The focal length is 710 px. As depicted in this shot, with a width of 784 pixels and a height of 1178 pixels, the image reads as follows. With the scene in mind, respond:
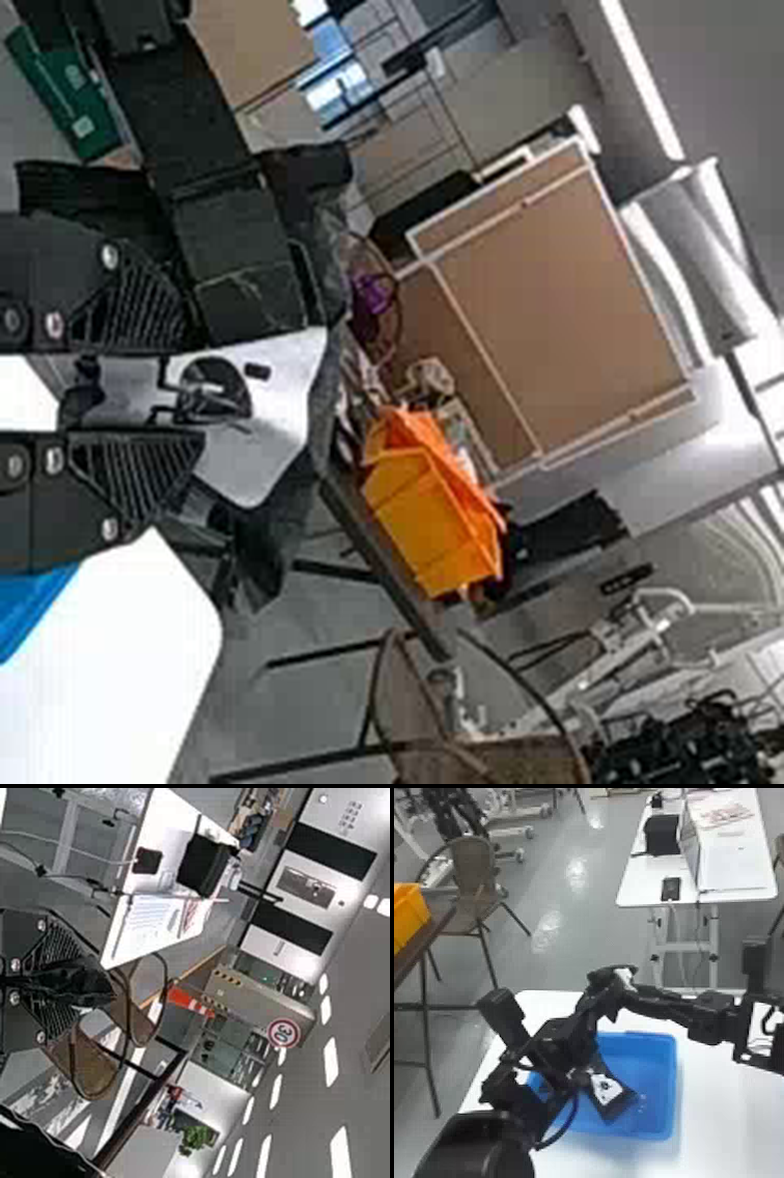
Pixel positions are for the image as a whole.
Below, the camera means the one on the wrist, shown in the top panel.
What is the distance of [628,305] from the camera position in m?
3.588

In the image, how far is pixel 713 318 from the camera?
4.196 m

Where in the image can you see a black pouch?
(272,534)

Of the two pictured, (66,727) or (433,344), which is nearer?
(66,727)

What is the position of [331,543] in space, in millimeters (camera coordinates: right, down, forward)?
(-231, 588, 2757)

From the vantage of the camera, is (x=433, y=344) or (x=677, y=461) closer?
(x=433, y=344)

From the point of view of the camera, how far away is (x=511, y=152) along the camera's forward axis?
5.256 meters

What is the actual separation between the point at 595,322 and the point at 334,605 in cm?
196.4

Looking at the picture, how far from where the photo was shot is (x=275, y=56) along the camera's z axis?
9.984ft

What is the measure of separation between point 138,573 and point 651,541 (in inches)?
178.63

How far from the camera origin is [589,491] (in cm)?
498.1

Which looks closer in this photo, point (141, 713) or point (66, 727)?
point (66, 727)

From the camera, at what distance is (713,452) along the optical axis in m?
4.701

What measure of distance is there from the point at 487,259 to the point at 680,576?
2.592m

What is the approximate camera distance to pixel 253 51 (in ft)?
9.933

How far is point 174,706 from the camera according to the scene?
0.572 m

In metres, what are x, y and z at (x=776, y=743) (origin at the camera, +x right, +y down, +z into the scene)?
(1.387, 1.271, 2.501)

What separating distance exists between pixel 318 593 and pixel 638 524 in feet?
9.494
